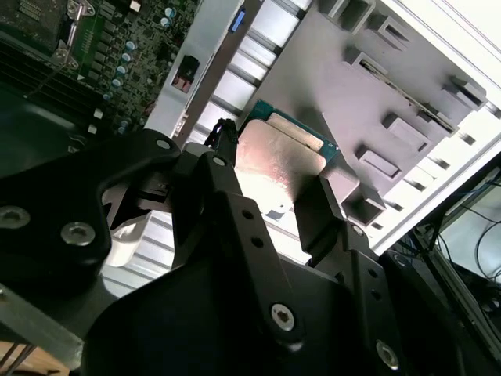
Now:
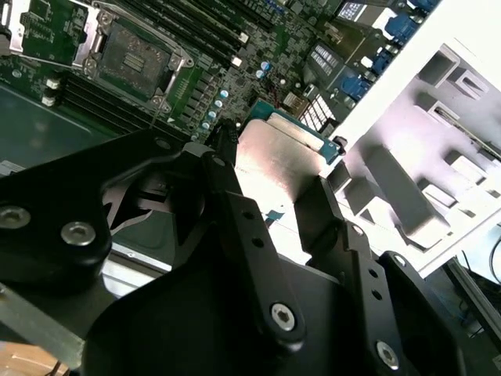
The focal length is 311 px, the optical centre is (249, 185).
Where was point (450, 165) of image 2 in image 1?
[388, 129]
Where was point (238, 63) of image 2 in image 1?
[137, 8]
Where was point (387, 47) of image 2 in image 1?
out of view
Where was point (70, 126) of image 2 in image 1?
out of view
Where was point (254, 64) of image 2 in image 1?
[160, 12]
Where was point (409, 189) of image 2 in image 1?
hidden
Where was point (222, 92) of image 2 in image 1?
[128, 44]
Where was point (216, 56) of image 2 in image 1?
[116, 2]
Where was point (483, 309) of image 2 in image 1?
[465, 302]
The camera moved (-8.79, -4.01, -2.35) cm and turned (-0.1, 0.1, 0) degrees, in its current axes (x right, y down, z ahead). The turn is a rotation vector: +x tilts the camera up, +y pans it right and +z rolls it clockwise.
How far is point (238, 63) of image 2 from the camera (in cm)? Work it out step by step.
In image 1: (137, 8)
Lens distortion: small
Corrected for the turn = (137, 8) rotated by (0.1, -0.1, 0) degrees = (136, 7)
Disparity in x = 136 - 238 = -102 px
Pixels from centre = 136 - 249 = -113 px
Depth = (focal length × move right - pixels from centre × move ahead) / disparity = (311 × (-8.79) - (-113) × (-2.35)) / (-102) = (-2733.69 - 265.55) / (-102) = -2999.24 / (-102) = 29.4 cm
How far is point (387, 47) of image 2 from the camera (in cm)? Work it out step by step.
In image 1: out of view, so can't triangulate
Estimated depth ≈ 19.7 cm
